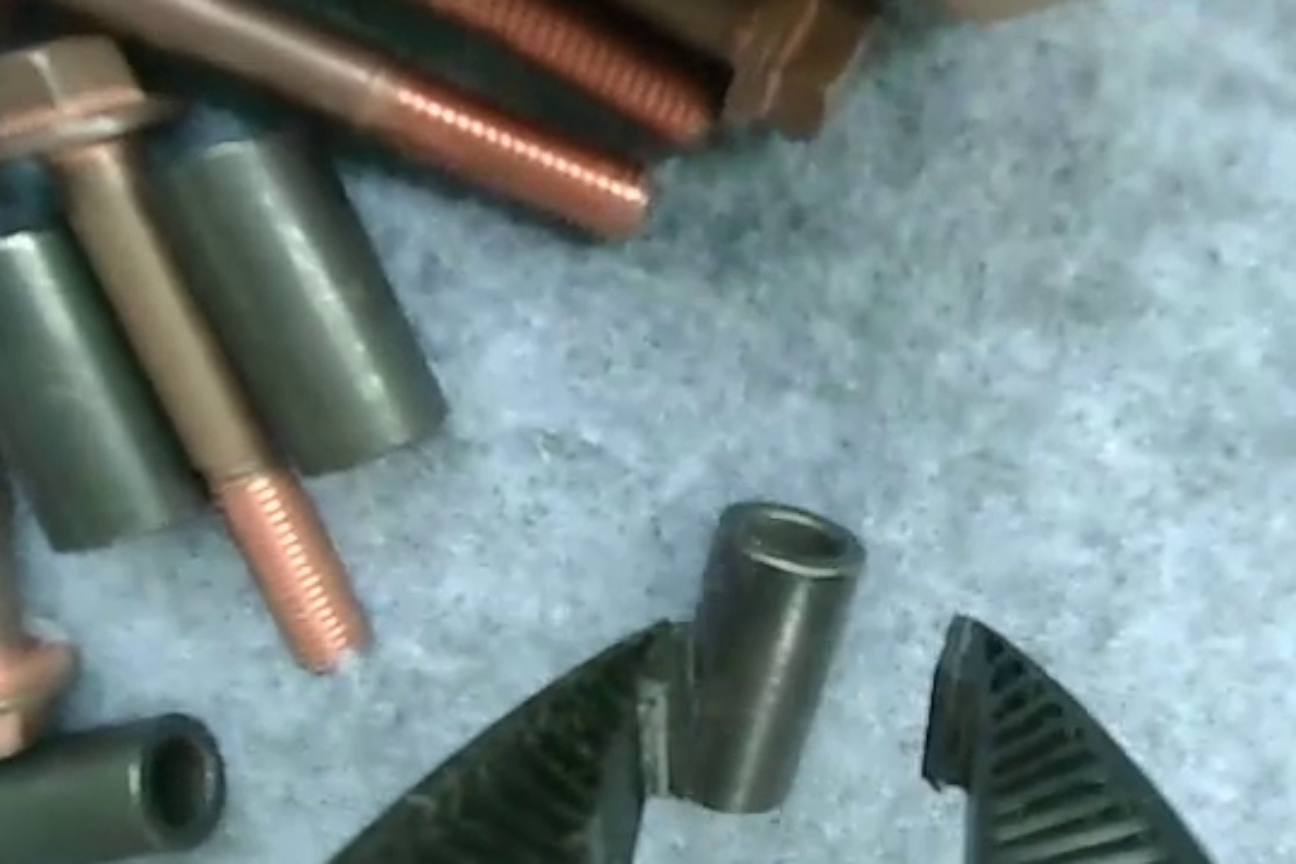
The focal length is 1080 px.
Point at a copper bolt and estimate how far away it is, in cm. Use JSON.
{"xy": [66, 102], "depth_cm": 10.3}
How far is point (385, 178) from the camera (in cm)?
11.9
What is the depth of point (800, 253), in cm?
12.0
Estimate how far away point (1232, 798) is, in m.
0.143
